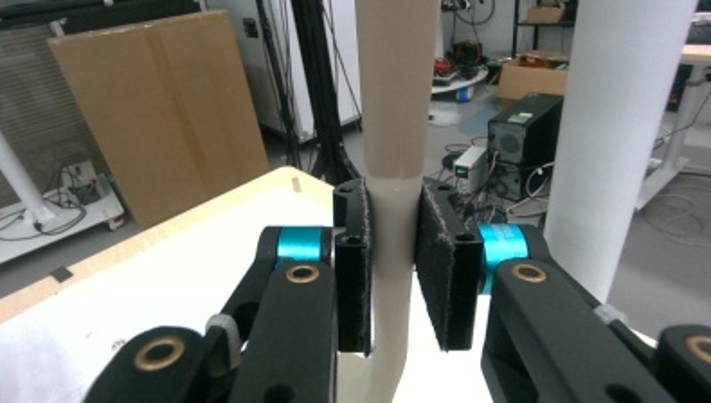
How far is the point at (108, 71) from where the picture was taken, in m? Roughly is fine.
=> 1.57
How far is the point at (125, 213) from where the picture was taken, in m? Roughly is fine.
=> 1.95
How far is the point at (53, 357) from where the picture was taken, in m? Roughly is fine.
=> 0.45
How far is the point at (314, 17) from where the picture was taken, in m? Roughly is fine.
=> 1.31
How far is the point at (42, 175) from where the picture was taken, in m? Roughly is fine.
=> 1.99
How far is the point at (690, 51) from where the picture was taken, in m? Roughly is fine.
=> 1.13
